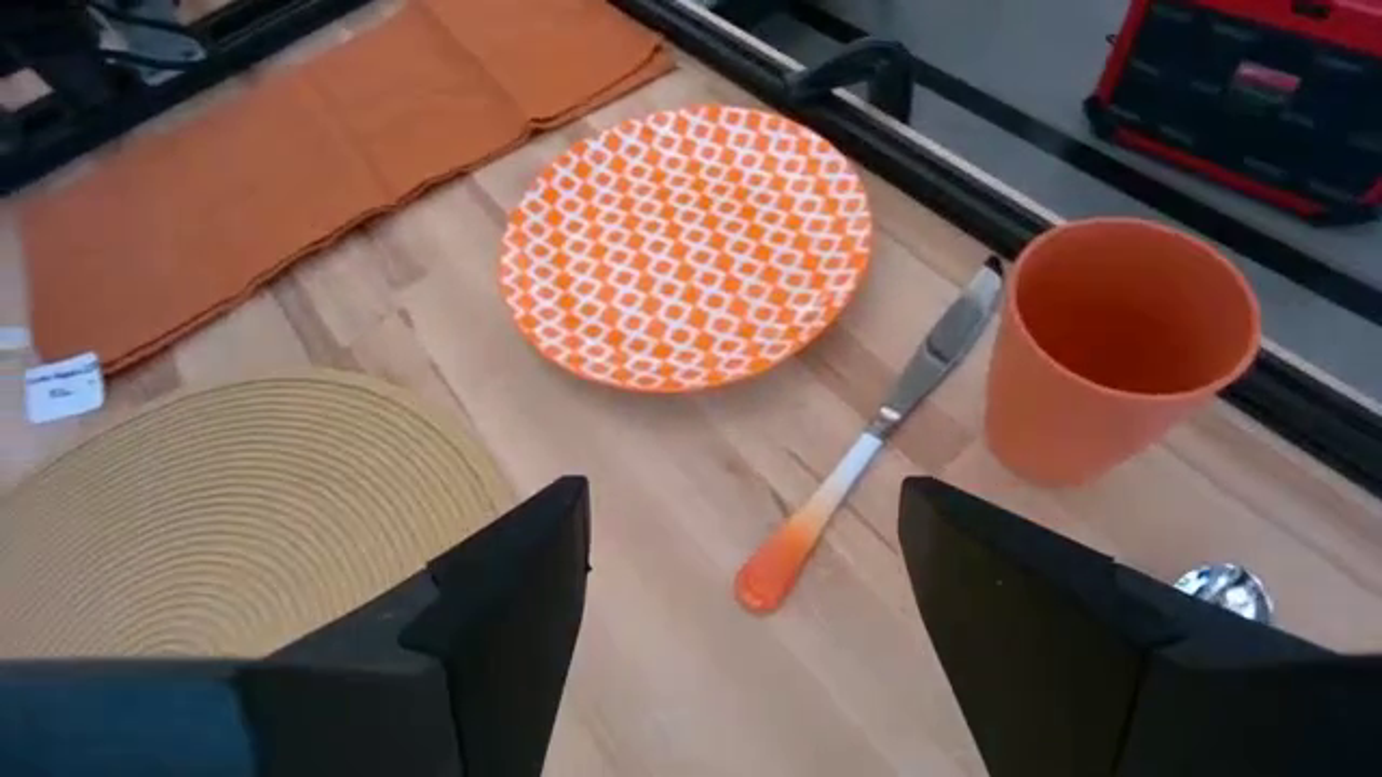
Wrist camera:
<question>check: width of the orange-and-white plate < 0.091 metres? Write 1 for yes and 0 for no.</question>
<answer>0</answer>
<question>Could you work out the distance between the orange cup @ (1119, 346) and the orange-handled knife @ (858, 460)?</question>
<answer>Just about 0.119 metres.</answer>
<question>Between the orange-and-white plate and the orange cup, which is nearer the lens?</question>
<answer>Looks like the orange cup.</answer>
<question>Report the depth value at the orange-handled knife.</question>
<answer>It's about 0.330 metres away.</answer>
